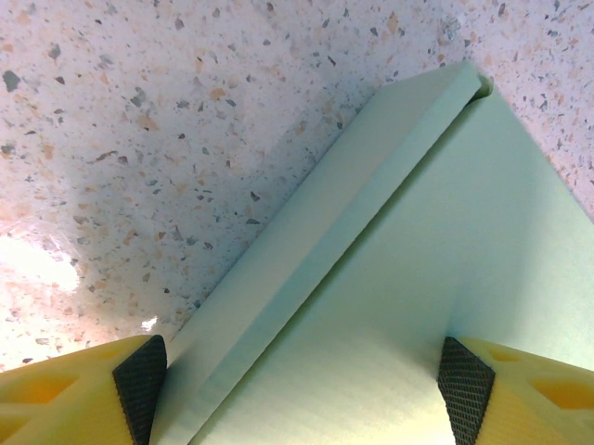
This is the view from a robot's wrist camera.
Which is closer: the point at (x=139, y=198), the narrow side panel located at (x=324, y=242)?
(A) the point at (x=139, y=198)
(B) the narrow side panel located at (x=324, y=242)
(B) the narrow side panel located at (x=324, y=242)
